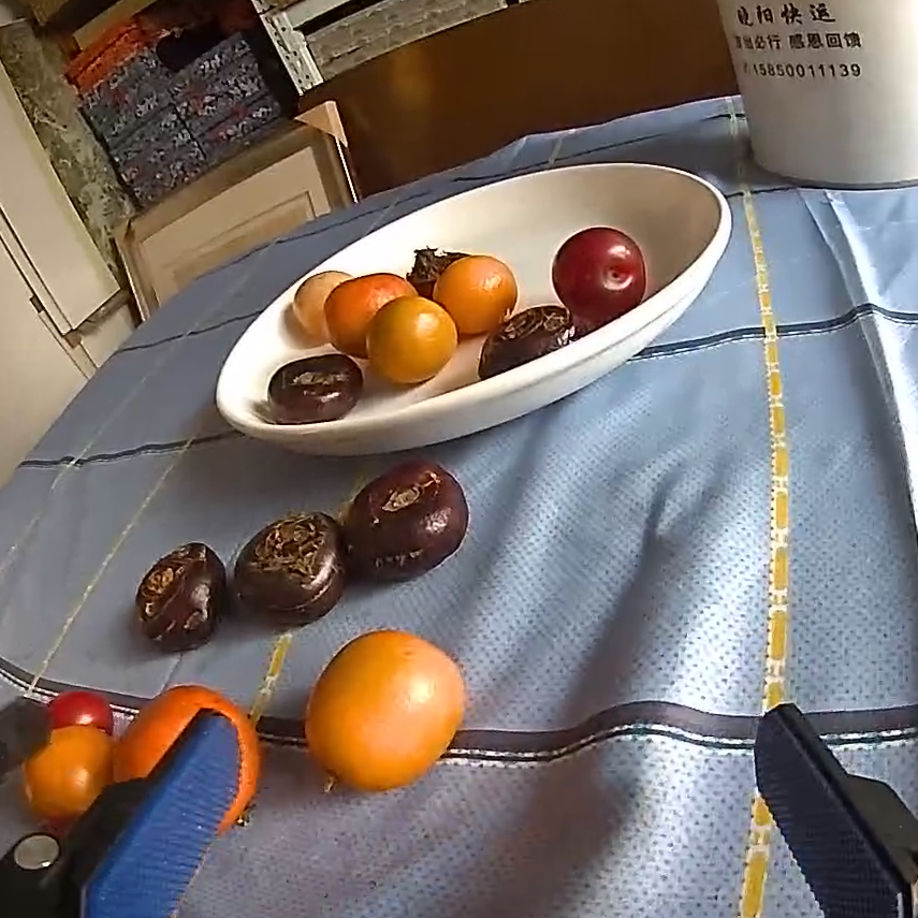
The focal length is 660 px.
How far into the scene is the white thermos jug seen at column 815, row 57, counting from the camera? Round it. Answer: Approx. 26 centimetres.
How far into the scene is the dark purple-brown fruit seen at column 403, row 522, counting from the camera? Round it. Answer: Approx. 20 centimetres.
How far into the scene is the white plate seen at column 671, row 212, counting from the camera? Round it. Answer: Approx. 30 centimetres.
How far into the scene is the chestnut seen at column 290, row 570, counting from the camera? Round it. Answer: Approx. 21 centimetres.
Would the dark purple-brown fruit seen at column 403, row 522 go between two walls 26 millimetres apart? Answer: Nope.
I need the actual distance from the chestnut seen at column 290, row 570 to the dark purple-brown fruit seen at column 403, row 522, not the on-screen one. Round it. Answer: Approx. 4 centimetres.
